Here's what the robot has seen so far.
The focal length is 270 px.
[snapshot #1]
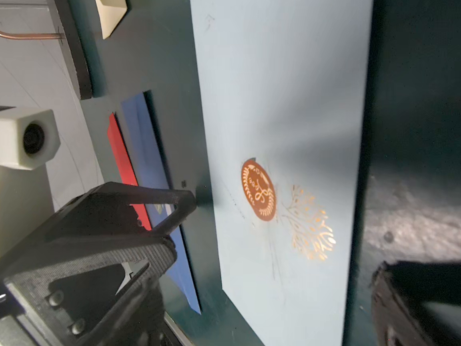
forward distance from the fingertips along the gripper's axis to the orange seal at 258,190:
2.1 inches.
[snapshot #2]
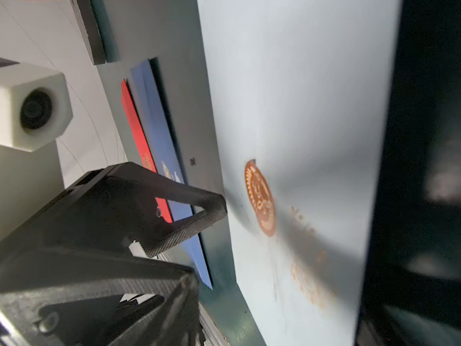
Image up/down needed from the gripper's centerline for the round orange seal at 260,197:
Up.
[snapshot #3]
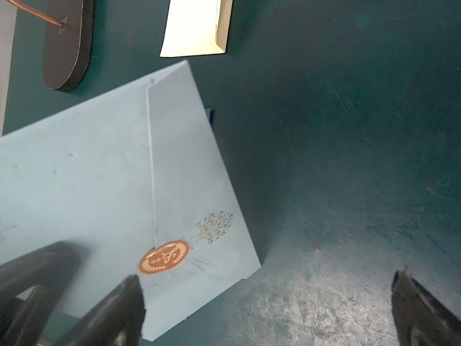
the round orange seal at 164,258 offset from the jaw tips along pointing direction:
2.3 inches.
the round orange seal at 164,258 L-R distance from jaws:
Left: 2.5 inches.
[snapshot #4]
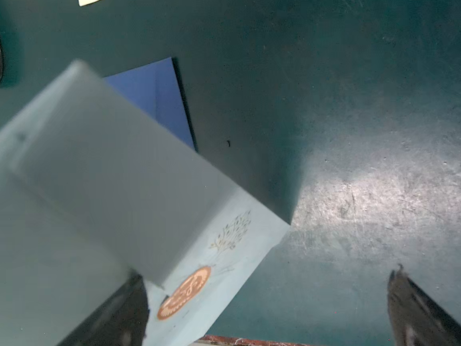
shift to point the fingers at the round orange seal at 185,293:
Left: 1.5 inches / down: 1.4 inches.
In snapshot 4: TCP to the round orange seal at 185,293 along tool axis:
1.0 inches.
